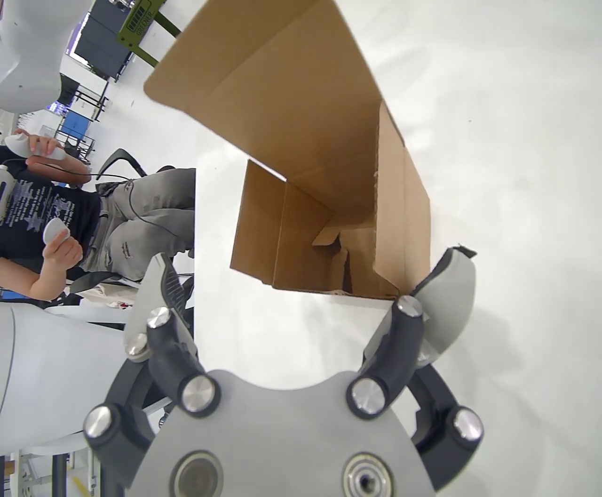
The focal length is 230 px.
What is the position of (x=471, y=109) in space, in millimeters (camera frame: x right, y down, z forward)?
(139, -97, 165)

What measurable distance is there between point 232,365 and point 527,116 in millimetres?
363

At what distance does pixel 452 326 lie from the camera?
0.241ft

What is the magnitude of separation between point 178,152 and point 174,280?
2.160 metres

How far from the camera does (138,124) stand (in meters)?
2.862

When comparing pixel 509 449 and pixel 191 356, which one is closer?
pixel 191 356

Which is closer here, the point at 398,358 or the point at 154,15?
the point at 398,358

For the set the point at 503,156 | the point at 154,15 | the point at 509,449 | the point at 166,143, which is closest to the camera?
the point at 509,449

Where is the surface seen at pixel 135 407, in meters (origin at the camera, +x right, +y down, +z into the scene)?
(-0.051, 0.056, 0.067)

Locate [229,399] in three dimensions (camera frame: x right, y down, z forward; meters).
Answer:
(-0.017, 0.044, 0.057)

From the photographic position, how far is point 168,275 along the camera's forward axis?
0.100 m

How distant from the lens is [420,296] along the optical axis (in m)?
0.077

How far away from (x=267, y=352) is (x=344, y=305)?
105 millimetres

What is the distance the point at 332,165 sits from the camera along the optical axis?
14.3 cm

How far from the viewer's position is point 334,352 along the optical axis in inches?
7.56

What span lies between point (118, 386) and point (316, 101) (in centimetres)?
13.2

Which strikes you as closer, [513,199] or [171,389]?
[171,389]

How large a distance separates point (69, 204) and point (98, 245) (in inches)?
6.20

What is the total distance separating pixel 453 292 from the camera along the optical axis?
7.5cm

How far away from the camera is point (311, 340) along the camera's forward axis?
0.208 m

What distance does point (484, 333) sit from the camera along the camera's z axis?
5.22 inches

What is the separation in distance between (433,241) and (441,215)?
0.067 ft

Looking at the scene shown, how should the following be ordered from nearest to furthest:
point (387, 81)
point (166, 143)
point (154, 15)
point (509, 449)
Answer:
1. point (509, 449)
2. point (387, 81)
3. point (154, 15)
4. point (166, 143)
